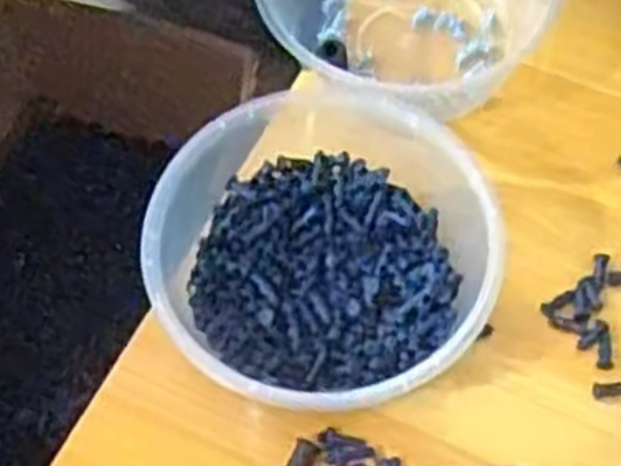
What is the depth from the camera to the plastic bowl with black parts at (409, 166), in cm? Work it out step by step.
Edge pixels: (140, 247), (507, 247)
True size across the view ≈ 15.8 cm
Size in the image = 507 - 140 = 367 px
Focal length ≈ 1010 px
Distance = focal length · true size / size in the image = 1010 · 15.8 / 367 = 43.5 cm
